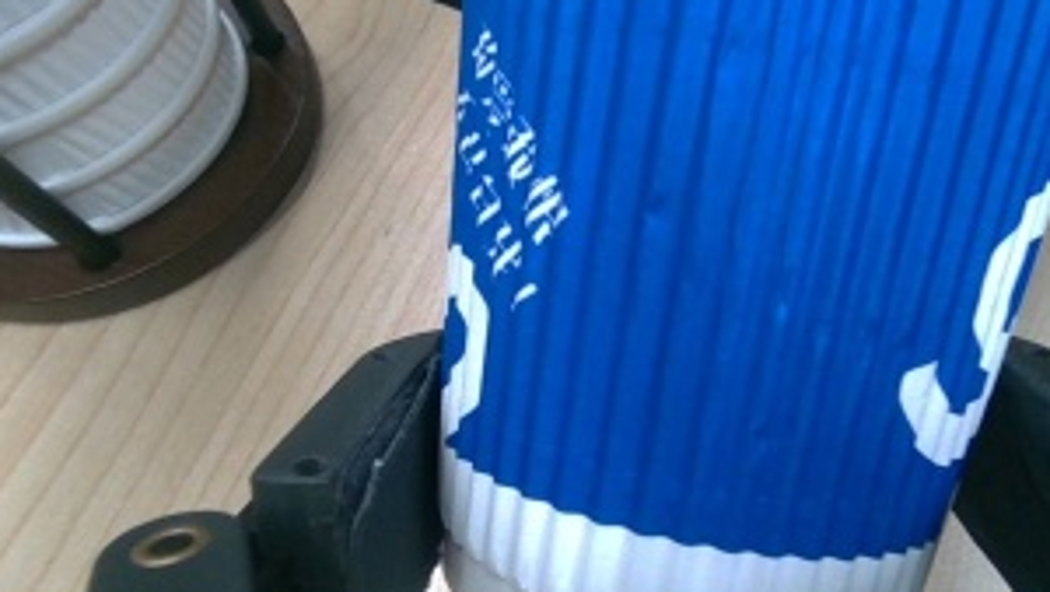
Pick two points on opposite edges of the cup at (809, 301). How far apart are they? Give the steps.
Actual size ~ 5.1 cm
Edges: (450, 281), (1016, 313)
Size in the image = sqrt((1016 - 450)**2 + (313 - 281)**2) = 567 px
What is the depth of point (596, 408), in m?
0.06
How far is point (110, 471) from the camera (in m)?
0.15
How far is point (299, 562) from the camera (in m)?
0.07
